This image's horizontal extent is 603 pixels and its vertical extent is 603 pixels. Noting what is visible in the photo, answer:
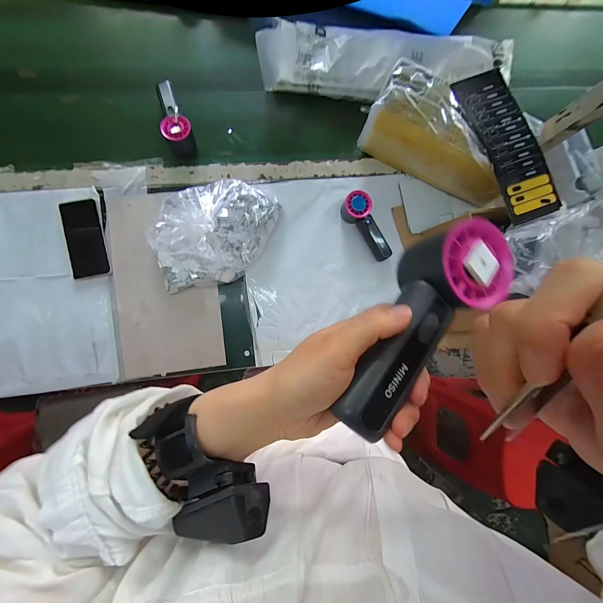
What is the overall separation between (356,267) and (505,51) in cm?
57.9

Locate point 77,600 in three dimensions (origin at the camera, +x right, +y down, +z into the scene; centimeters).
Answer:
(-13.1, 17.5, 15.9)

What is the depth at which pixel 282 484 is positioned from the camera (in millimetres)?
225

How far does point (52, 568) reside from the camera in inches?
6.34

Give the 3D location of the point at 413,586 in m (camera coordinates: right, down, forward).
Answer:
(0.068, 0.173, 0.165)

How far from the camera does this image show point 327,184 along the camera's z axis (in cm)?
58.7

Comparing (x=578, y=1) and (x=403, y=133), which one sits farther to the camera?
(x=578, y=1)

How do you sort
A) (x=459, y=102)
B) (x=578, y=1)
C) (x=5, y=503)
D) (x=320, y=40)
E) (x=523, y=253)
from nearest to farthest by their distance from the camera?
1. (x=5, y=503)
2. (x=523, y=253)
3. (x=459, y=102)
4. (x=320, y=40)
5. (x=578, y=1)

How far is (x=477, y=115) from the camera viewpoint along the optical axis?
528mm

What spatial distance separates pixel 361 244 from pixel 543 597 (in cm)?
52.8

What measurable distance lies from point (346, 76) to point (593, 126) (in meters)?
0.894

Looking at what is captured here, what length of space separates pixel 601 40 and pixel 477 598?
1.517 metres

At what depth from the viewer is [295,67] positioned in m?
0.596

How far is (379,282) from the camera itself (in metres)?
0.601

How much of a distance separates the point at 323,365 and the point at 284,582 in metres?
0.124

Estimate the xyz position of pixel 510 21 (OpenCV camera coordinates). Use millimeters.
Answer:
(569, -762, 740)

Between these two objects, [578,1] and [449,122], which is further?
[578,1]

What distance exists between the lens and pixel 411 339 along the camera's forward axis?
0.540ft

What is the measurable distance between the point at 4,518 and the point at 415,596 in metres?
0.253

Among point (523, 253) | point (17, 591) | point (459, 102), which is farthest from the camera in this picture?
point (459, 102)

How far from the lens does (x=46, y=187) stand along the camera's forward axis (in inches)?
21.40

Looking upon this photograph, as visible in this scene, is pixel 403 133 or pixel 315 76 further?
pixel 315 76

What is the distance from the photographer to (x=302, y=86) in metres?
0.602
